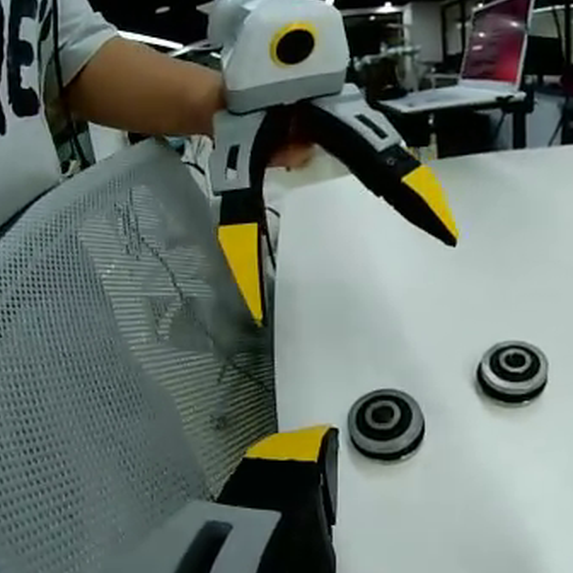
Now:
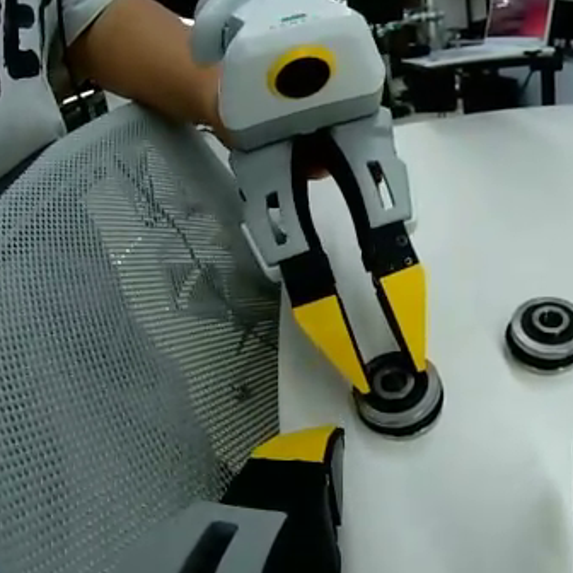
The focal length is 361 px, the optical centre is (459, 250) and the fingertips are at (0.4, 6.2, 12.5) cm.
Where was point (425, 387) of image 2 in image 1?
[409, 420]
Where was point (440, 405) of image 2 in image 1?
[422, 435]
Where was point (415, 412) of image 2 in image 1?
[400, 441]
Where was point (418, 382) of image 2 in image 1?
[403, 415]
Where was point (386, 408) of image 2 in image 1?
[374, 436]
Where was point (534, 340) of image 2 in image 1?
[501, 378]
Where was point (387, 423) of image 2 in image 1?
[376, 449]
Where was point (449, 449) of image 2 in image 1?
[431, 474]
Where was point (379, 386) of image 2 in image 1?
[369, 417]
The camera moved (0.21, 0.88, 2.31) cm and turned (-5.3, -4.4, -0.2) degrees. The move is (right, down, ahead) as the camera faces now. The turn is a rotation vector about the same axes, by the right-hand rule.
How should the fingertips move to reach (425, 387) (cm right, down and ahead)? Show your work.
In image 1: (409, 420)
Lens distortion: too large to triangulate
Depth by eye ~ 15.4 cm
Right of the camera ~ -1.5 cm
Down from the camera ~ 6.2 cm
From the fingertips = (right, down, depth) - fingertips = (-1.5, 6.2, 15.4) - (0.4, 6.2, 12.5) = (-1.9, 0.0, 2.9) cm
Would the fingertips close on that exact spot? no
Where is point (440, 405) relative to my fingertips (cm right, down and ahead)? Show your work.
In image 1: (422, 435)
Lens distortion: too large to triangulate
Depth by eye ~ 15.6 cm
Right of the camera ~ -0.9 cm
Down from the camera ~ 7.1 cm
From the fingertips = (right, down, depth) - fingertips = (-0.9, 7.1, 15.6) - (0.4, 6.2, 12.5) = (-1.3, 0.9, 3.1) cm
Would the fingertips close on that exact spot? no
